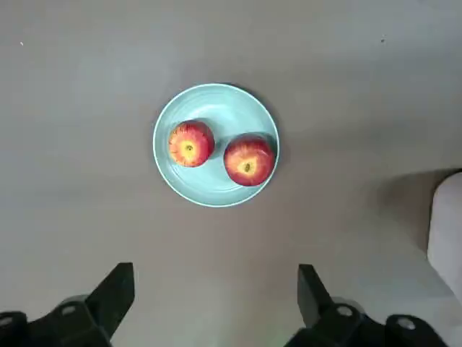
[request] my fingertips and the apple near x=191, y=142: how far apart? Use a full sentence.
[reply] The gap from the gripper tips to the apple near x=191, y=142 is around 268 mm.
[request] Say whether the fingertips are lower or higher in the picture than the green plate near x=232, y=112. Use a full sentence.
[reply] In the picture, the fingertips appear lower than the green plate near x=232, y=112.
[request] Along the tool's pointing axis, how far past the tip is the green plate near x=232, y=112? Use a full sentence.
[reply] In the pointing direction, the distance still to close between the jaws and the green plate near x=232, y=112 is 300 mm.
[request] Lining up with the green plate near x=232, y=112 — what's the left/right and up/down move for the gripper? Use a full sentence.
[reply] The planar move that aligns the end effector with the green plate near x=232, y=112 is 3 mm to the right and 115 mm up.
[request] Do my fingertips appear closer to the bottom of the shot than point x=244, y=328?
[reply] No.
